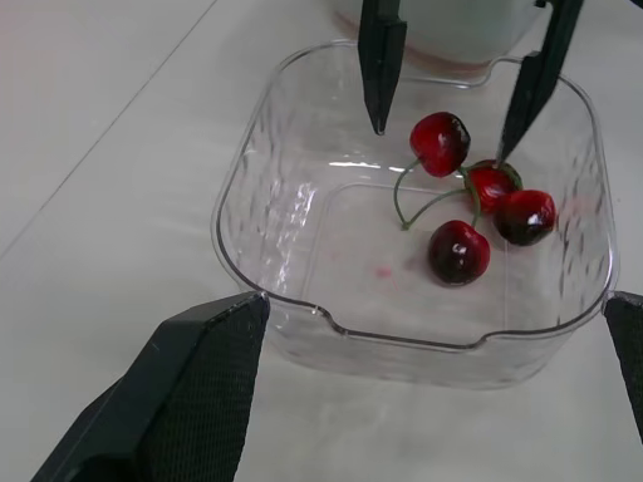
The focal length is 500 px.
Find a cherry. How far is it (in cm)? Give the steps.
Pixel: (459, 252)
Edges: (434, 231), (479, 276)
Apparent size = sqrt((479 - 434)^2 + (276 - 231)^2) = 64 px
Real size ≈ 3.1 cm
Depth = focal length * real size / apparent size = 500 * 3.1 / 64 = 24.2 cm
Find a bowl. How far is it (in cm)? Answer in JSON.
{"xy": [308, 234], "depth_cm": 26.9}
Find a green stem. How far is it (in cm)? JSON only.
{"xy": [406, 226], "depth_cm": 27.4}
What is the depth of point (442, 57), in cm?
33.6
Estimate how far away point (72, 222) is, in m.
0.265
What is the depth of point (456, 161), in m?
0.262
